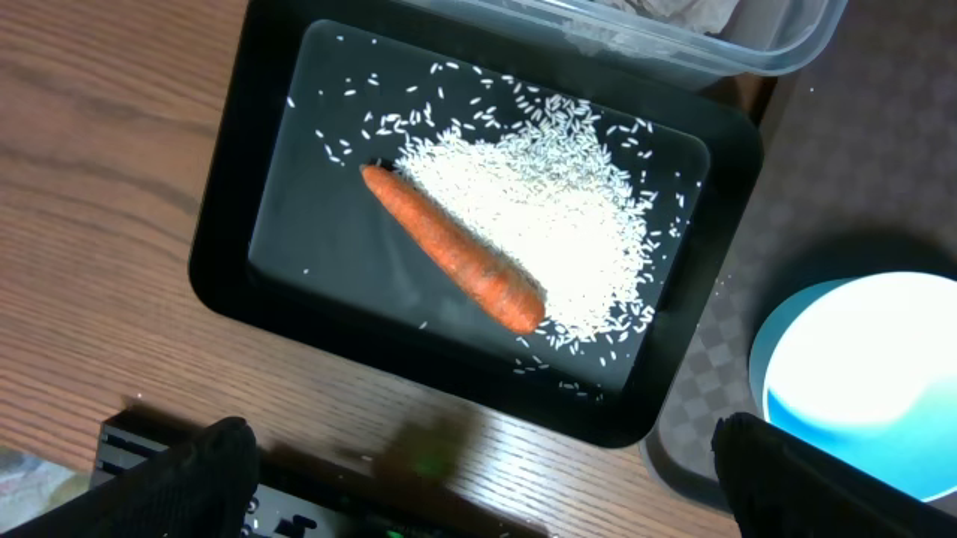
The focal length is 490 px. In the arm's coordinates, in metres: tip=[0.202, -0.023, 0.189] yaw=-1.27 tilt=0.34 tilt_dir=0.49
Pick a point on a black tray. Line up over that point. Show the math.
Black tray: pixel (323, 224)
Spot straight below the gripper: (501, 295)
Offset right in the image ~ -0.110 m
Offset up in the image ~ 0.036 m
Image right, in the arm's axes = (cos(yaw), sin(yaw)) = (cos(-1.27), sin(-1.27)) = (0.296, -0.955)
Image up, in the arm's axes = (-sin(yaw), cos(yaw)) = (0.955, 0.296)
Move = offset right * image right + offset up * image up = -0.110 * (0.296, -0.955) + 0.036 * (0.955, 0.296) = (0.002, 0.116) m
Target = tip + move = (0.202, -0.023) + (0.002, 0.116) = (0.204, 0.093) m
Length of the move = sqrt(0.002**2 + 0.116**2) = 0.116 m
Lined up before the move (within 0.02 m)? 0.116 >= 0.02, so no
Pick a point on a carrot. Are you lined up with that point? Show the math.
Carrot: pixel (447, 245)
Spot straight below the gripper: (501, 295)
Offset right in the image ~ -0.031 m
Offset up in the image ~ 0.025 m
Image right, in the arm's axes = (cos(yaw), sin(yaw)) = (cos(-1.27), sin(-1.27)) = (0.296, -0.955)
Image up, in the arm's axes = (-sin(yaw), cos(yaw)) = (0.955, 0.296)
Move = offset right * image right + offset up * image up = -0.031 * (0.296, -0.955) + 0.025 * (0.955, 0.296) = (0.015, 0.037) m
Target = tip + move = (0.202, -0.023) + (0.015, 0.037) = (0.217, 0.014) m
Length of the move = sqrt(0.015**2 + 0.037**2) = 0.040 m
Lined up (within 0.02 m)? 0.040 >= 0.02, so no
